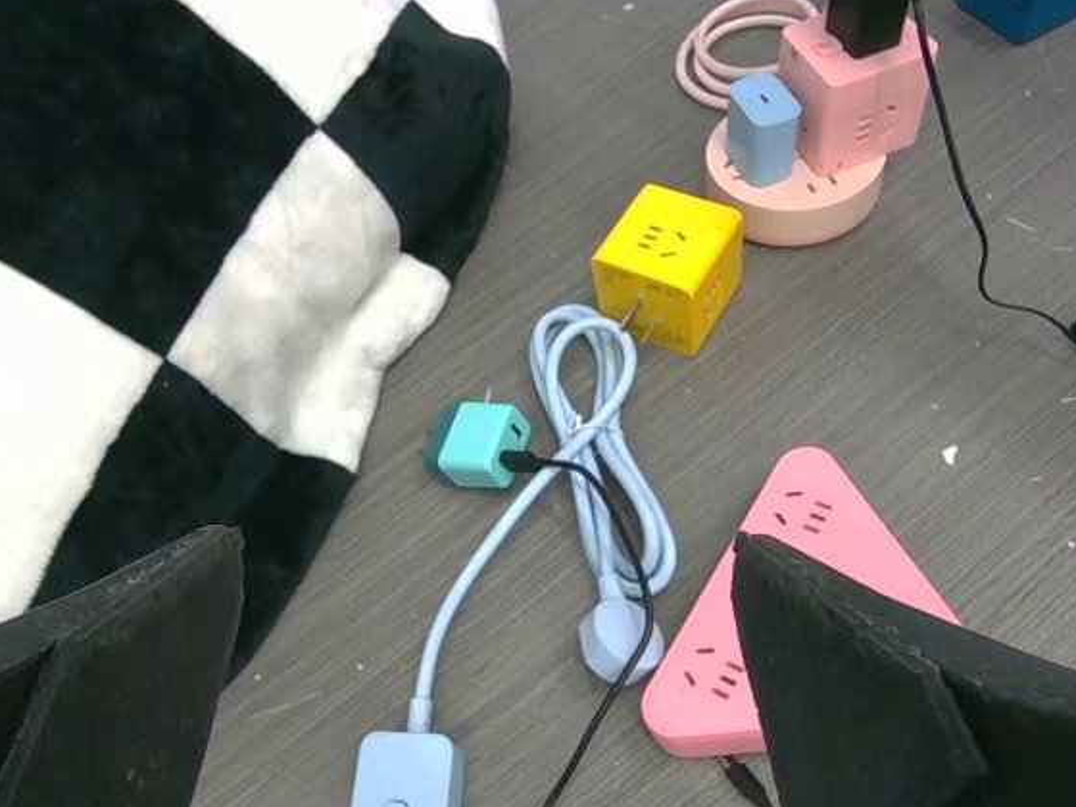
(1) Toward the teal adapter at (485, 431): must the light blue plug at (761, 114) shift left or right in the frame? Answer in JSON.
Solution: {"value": "left"}
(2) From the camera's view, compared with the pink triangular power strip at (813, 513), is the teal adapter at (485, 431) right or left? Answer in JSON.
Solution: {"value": "left"}
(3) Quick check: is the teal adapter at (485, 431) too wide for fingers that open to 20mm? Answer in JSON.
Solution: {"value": true}
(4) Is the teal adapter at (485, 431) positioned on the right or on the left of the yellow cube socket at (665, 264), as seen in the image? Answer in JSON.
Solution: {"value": "left"}
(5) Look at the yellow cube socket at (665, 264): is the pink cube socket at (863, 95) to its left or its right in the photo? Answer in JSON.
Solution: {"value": "right"}
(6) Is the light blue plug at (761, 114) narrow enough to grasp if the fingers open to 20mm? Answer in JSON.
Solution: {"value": false}
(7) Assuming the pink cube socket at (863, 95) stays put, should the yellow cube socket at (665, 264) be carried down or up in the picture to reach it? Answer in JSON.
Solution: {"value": "up"}
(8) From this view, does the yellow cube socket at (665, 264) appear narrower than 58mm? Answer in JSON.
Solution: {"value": false}
